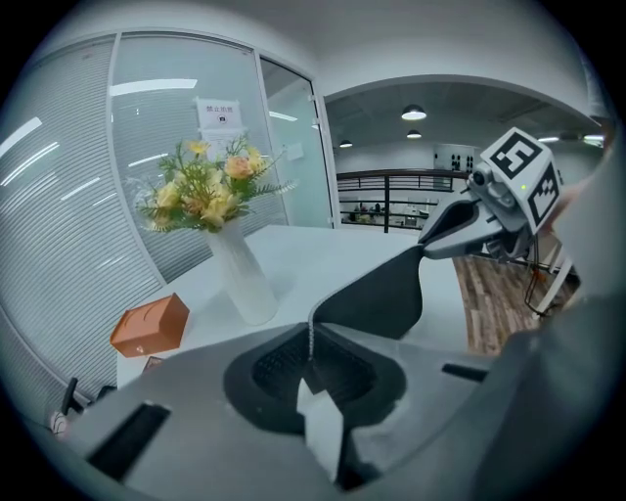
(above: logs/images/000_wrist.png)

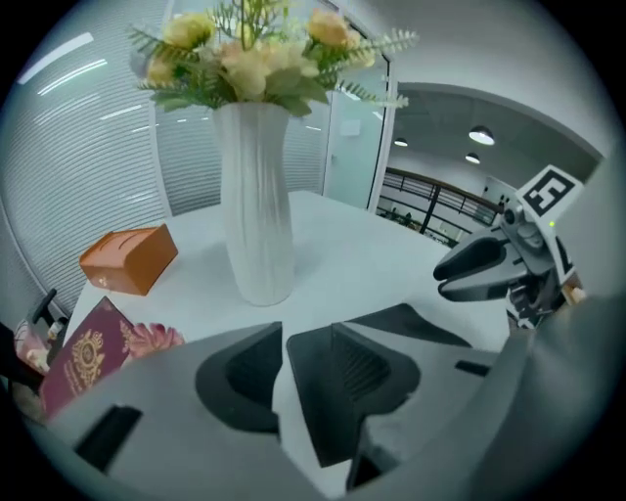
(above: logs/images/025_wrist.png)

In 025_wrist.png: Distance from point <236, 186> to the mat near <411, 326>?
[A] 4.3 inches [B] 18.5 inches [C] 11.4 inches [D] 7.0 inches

[C] 11.4 inches

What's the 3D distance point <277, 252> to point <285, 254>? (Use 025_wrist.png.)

0.6 inches

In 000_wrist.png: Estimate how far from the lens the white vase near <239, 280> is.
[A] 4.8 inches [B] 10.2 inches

[B] 10.2 inches

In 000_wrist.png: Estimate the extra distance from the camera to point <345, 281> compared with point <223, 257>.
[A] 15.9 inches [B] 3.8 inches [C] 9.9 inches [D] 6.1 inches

[D] 6.1 inches

